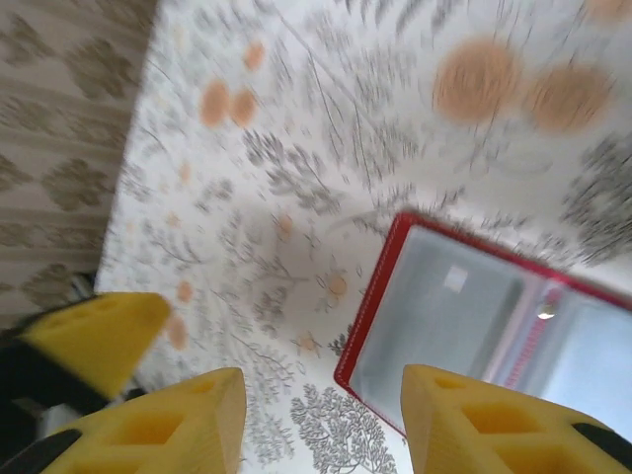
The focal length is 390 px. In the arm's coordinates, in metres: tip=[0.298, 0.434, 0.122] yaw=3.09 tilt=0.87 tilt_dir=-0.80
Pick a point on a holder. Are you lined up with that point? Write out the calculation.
Holder: pixel (464, 326)
Spot straight below the gripper: (477, 331)
Gap right in the picture ≈ -0.006 m
Gap up in the picture ≈ 0.002 m
Picture right, in the arm's axes = (cos(yaw), sin(yaw)) = (cos(3.09), sin(3.09)) = (-0.999, 0.052)
Picture up, in the arm's axes = (-sin(yaw), cos(yaw)) = (-0.052, -0.999)
Move = gap right × picture right + gap up × picture up = -0.006 × (-0.999, 0.052) + 0.002 × (-0.052, -0.999) = (0.006, -0.002) m
New position = tip + move = (0.298, 0.434) + (0.006, -0.002) = (0.304, 0.432) m
Length of the move = √(0.006² + (-0.002)²) = 0.006 m
Lined up (within 0.02 m)? 0.006 < 0.02, so yes
